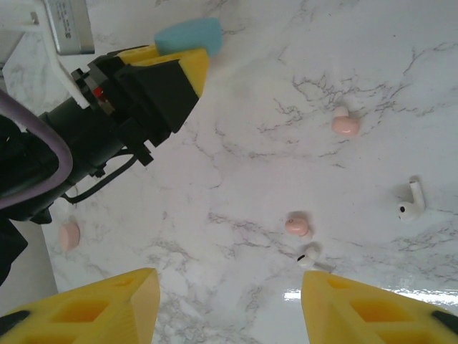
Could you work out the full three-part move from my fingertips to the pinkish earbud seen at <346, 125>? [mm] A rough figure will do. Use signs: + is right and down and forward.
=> (92, -8, 150)
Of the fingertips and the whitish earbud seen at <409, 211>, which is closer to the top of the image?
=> the whitish earbud seen at <409, 211>
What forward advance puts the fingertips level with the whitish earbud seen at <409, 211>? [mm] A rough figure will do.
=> 101
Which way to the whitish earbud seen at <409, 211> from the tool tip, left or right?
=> right
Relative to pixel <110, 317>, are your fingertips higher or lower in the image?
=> higher
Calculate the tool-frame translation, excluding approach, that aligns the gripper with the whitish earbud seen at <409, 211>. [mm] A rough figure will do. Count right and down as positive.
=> (130, 42)
